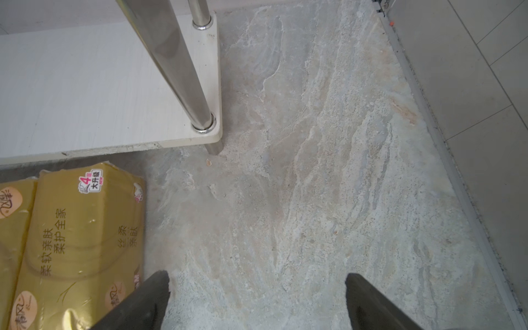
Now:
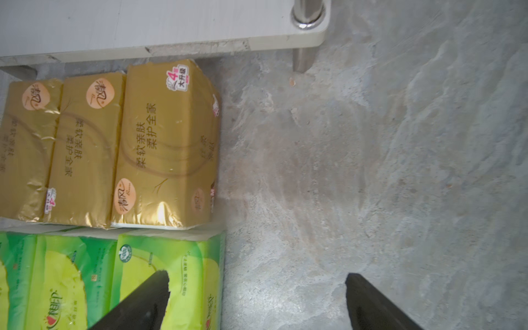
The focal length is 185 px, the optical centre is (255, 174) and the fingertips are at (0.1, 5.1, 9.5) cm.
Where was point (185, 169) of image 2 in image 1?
[97, 268]
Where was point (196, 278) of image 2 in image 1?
out of view
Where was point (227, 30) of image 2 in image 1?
[139, 135]
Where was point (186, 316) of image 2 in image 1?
out of view
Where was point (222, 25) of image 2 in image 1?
[135, 131]
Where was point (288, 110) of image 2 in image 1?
[207, 186]
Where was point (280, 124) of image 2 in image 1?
[201, 199]
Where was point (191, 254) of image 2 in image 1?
out of view
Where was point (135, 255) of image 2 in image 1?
out of view
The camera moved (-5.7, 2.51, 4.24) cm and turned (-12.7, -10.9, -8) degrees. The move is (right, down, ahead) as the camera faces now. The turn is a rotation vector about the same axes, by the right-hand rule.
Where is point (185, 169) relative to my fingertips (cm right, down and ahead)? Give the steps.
Same point in image 1: (97, 268)
Lens distortion: small
With the camera's turn undone = (97, 268) rotated by (12.7, 10.9, 8) degrees = (151, 197)
Shift in x = 151 − 185 = -34 px
Pixels from centre = 151 − 255 = -104 px
Depth = (focal length × move right − pixels from centre × move ahead) ÷ shift = (185 × (-5.7) − (-104) × 4.24) ÷ (-34) = (-1054.5 − (-440.96)) ÷ (-34) = -613.54 ÷ (-34) = 18.0 cm
Right of the camera = (x − centre x) × depth ÷ focal length = (185 − 255) × 18.0 ÷ 185 = -6.8 cm
Down from the camera = (y − centre y) × depth ÷ focal length = (169 − 174) × 18.0 ÷ 185 = -0.5 cm
Offset = (right, down, depth) − fingertips = (-6.8, -0.5, 18.0) − (0.1, 5.1, 9.5) = (-6.9, -5.6, 8.5) cm
Between the fingers? no
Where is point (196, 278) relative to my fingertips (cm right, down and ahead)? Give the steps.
Same point in image 1: out of view, so can't triangulate
Depth by eye ≈ 16.5 cm
Right of the camera ≈ -5.2 cm
Down from the camera ≈ 8.7 cm
Offset = (right, down, depth) − fingertips = (-5.2, 8.7, 16.5) − (0.1, 5.1, 9.5) = (-5.3, 3.6, 7.0) cm
Between the fingers? no
